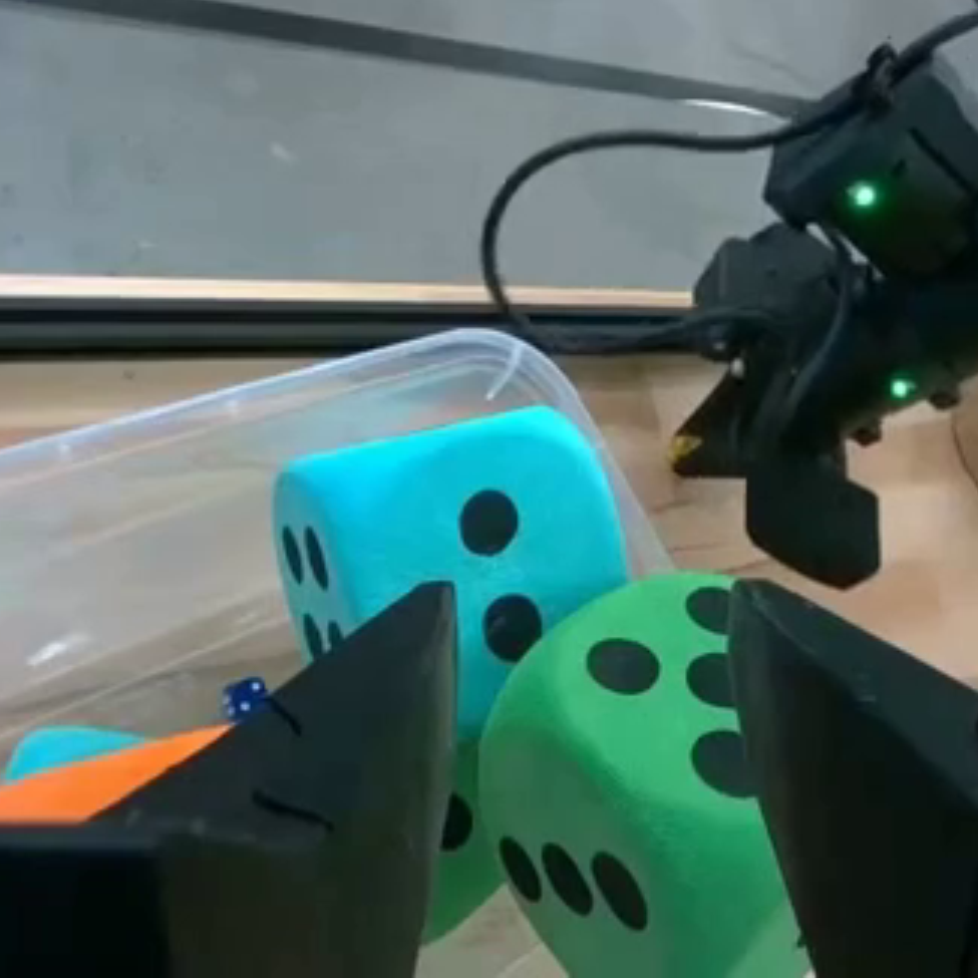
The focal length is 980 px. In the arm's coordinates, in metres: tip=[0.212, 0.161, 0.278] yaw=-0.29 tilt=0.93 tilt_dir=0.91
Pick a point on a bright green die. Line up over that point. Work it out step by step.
Bright green die: at (615, 786)
Where the gripper would land: (188, 859)
Gap right in the picture ≈ 0.052 m
Gap up in the picture ≈ -0.002 m
Picture right, in the arm's axes = (cos(yaw), sin(yaw)) = (cos(-0.29), sin(-0.29)) = (0.958, -0.286)
Picture up, in the arm's axes = (-sin(yaw), cos(yaw)) = (0.286, 0.958)
Move = gap right × picture right + gap up × picture up = 0.052 × (0.958, -0.286) + (-0.002) × (0.286, 0.958) = (0.049, -0.017) m
New position = tip + move = (0.212, 0.161) + (0.049, -0.017) = (0.261, 0.144) m
Length of the move = √(0.049² + (-0.017)²) = 0.052 m
Lined up already (within 0.02 m)? 0.052 ≥ 0.02, so no
